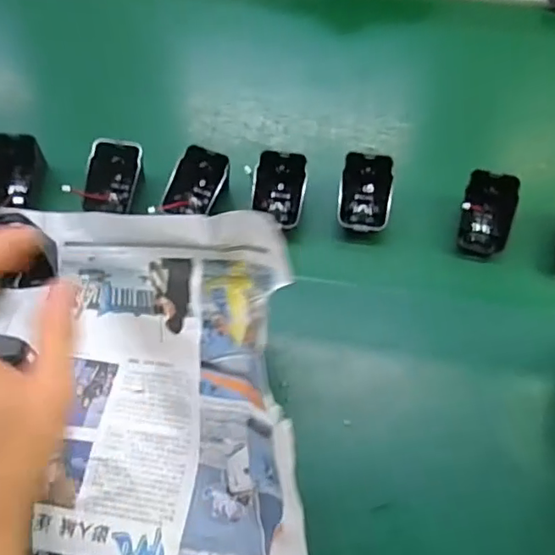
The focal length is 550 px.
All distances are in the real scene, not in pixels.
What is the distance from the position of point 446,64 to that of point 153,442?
0.581 metres

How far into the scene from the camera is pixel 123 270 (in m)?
0.451

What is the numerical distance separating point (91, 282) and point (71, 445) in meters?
0.134

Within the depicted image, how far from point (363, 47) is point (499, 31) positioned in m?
0.166

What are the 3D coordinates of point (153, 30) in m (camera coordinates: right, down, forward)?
(-0.169, -0.337, 0.782)

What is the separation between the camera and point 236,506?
0.372 metres

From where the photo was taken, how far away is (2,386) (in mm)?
221

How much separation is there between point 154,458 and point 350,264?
9.51 inches

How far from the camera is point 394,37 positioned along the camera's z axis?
2.299 ft

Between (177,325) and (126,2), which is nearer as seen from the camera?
(177,325)

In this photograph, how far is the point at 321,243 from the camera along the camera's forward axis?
517 mm

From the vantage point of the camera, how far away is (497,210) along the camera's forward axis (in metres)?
0.473

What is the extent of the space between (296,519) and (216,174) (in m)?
0.293

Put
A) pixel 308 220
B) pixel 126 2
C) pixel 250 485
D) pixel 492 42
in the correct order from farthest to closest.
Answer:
1. pixel 126 2
2. pixel 492 42
3. pixel 308 220
4. pixel 250 485

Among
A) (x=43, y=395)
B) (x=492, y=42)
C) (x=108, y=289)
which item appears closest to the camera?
(x=43, y=395)

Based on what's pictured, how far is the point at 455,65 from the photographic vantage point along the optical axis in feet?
2.306

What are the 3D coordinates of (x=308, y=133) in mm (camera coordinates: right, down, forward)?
(31, -140, 545)

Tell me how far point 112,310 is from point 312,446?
0.640 ft

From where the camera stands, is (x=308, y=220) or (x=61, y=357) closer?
(x=61, y=357)

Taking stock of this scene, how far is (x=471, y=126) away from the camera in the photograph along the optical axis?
2.441 ft

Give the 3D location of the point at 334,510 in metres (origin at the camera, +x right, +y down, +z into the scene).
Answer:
(0.040, 0.165, 0.377)

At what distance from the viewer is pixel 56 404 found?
245 mm
